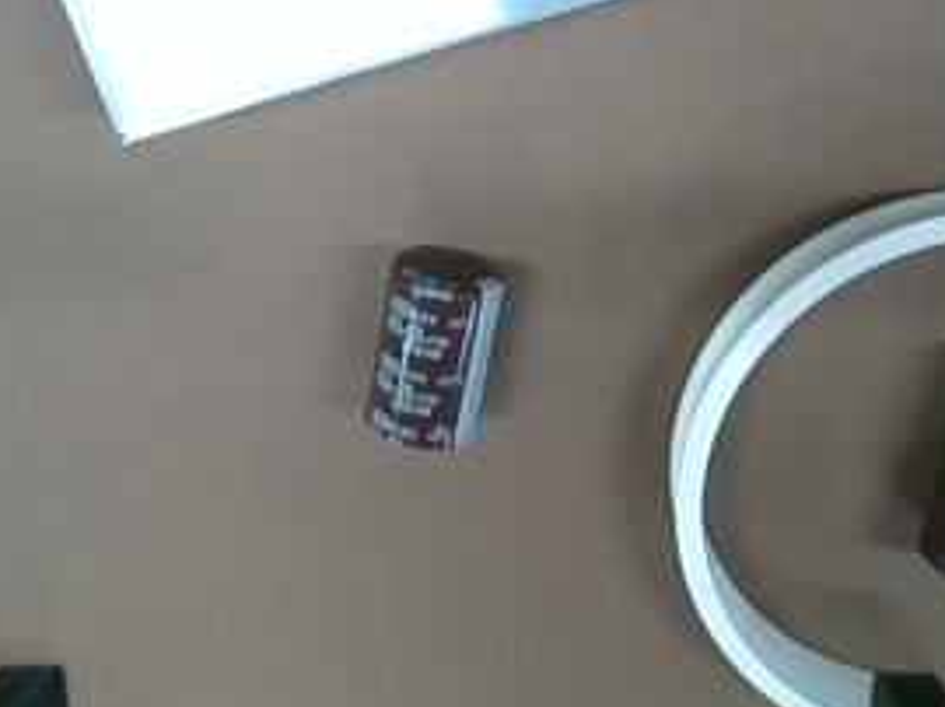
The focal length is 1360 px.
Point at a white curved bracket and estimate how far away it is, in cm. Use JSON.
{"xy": [827, 691], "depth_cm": 38.8}
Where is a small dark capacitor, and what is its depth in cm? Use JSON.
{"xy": [446, 295], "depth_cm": 34.1}
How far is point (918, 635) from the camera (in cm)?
40.1
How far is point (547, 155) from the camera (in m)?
0.36
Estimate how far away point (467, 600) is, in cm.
40.1
